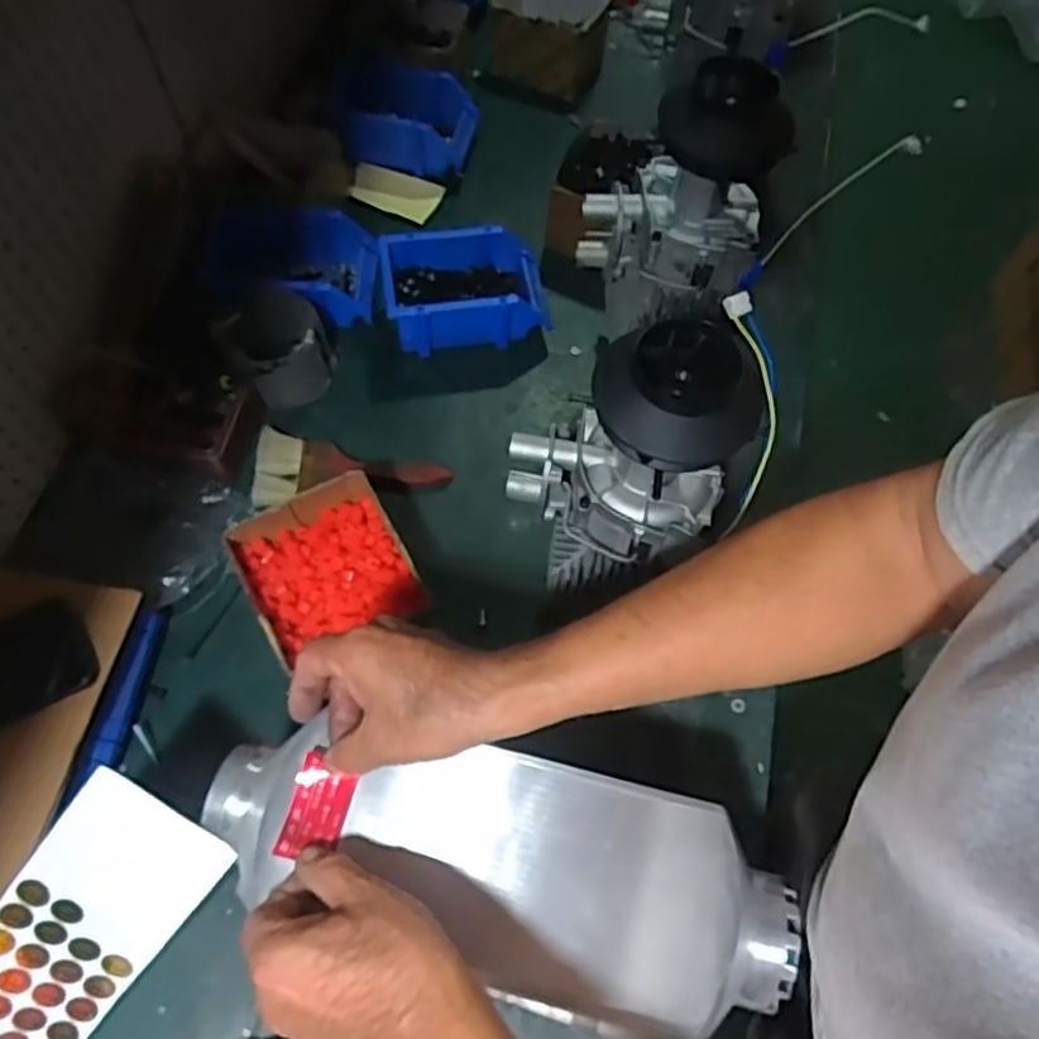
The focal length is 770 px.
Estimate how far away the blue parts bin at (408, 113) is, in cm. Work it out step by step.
Endpoints: (338, 99), (476, 132)
Actual span ≈ 17.8 cm
Apparent span = √((476 − 338)² + (132 − 99)²) = 142 px
Depth = focal length × actual span ÷ apparent span = 770 × 17.8 ÷ 142 = 96.5 cm
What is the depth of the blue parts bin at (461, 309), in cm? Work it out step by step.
Endpoints: (382, 291), (543, 291)
Actual span ≈ 18.3 cm
Apparent span = 543 − 382 = 161 px
Depth = focal length × actual span ÷ apparent span = 770 × 18.3 ÷ 161 = 87.5 cm
